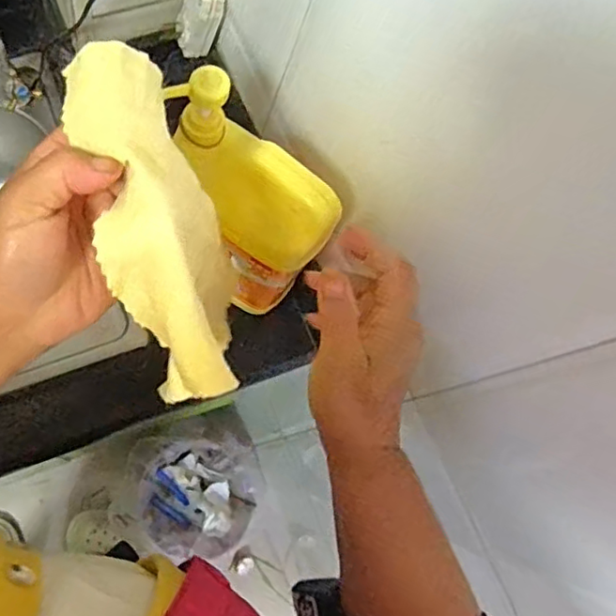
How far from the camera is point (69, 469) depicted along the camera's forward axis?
1182 mm

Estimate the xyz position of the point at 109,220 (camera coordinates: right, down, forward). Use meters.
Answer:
(-0.095, -0.042, 0.265)

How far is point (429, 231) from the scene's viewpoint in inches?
17.68

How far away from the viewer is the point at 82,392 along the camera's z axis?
55.5cm

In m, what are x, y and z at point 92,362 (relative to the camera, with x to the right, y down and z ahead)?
(-0.220, 0.055, 0.563)

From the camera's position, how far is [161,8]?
605 millimetres

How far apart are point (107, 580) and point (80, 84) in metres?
0.257

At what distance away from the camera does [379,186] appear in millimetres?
477

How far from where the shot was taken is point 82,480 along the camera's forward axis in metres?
1.198

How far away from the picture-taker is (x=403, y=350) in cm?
38.9

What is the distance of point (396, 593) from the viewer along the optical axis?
35.9 centimetres

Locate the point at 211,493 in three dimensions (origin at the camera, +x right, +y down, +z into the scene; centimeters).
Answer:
(-18.8, 34.3, 108.4)

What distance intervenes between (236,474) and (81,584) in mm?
838

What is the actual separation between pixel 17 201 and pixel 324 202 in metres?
0.236

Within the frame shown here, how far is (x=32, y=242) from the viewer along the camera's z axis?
9.97 inches

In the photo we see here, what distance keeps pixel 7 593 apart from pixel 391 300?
268 mm
